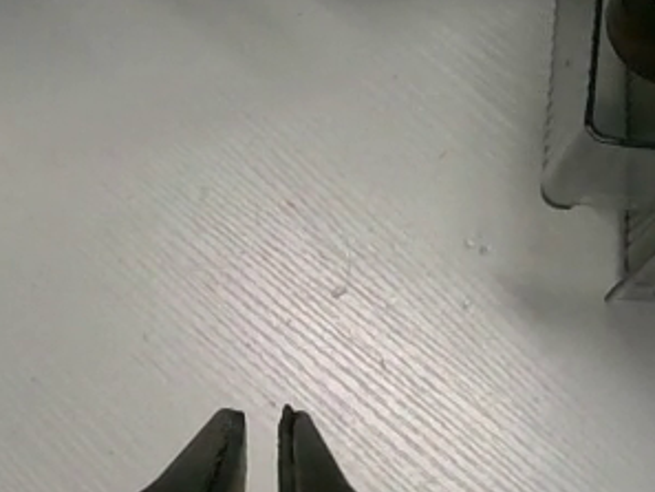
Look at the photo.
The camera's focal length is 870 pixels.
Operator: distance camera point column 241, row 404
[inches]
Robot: 12.3 inches
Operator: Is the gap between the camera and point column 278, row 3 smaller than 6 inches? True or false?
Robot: False
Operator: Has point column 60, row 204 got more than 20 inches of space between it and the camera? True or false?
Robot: False
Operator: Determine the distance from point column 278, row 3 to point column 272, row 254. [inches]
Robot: 4.3 inches
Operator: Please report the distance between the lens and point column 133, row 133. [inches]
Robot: 13.7 inches
